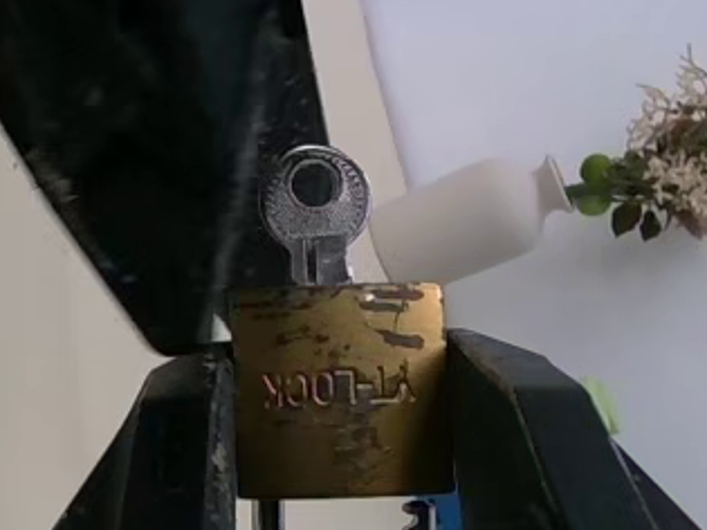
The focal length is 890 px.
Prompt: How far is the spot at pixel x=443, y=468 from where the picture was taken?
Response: 0.096 m.

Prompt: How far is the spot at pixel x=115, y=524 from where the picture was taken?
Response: 0.068 m.

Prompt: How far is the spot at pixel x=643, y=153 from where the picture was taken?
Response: 0.689 m.

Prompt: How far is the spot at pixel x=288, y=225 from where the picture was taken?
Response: 0.101 m.

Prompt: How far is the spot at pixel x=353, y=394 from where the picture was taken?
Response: 0.096 m.

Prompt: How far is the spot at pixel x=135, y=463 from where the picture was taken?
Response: 0.071 m.

